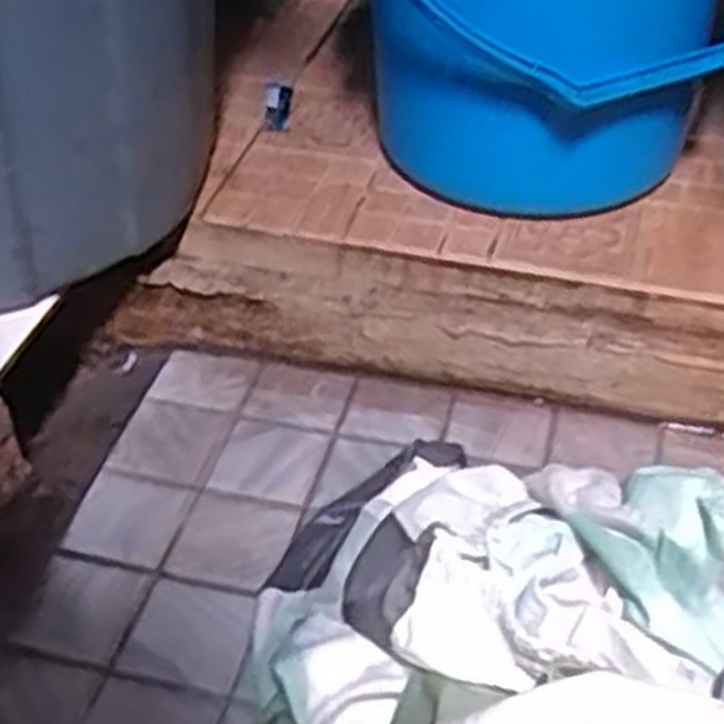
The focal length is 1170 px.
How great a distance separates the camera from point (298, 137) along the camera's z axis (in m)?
0.884

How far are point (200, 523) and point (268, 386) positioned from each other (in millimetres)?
134

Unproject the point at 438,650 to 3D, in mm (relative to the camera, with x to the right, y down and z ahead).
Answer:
(35, 129, 532)

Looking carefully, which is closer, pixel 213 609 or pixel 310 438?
pixel 213 609

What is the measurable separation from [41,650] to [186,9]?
376 millimetres

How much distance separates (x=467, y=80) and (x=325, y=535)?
11.80 inches

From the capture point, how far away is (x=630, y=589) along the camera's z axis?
505mm

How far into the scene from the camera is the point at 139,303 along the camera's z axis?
808mm

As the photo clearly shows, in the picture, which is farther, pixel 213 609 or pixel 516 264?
pixel 516 264

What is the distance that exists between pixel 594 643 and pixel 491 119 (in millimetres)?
391

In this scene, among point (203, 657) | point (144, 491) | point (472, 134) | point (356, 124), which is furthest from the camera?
point (356, 124)

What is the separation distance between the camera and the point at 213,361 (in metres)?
0.806

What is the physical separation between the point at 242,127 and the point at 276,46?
8.04 inches

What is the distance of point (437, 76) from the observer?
0.761m

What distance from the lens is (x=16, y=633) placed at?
635 millimetres

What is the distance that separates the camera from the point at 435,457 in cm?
68.9

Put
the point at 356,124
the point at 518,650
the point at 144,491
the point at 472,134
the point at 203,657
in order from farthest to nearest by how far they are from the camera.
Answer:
the point at 356,124, the point at 472,134, the point at 144,491, the point at 203,657, the point at 518,650

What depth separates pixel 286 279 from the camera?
786 millimetres

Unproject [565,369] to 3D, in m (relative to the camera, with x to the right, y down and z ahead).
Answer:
(0.129, 0.005, 0.743)

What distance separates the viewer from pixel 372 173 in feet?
2.750

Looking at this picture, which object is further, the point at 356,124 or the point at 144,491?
the point at 356,124

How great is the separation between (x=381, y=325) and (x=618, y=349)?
152 millimetres

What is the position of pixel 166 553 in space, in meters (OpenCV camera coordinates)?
(-0.112, 0.110, 0.675)
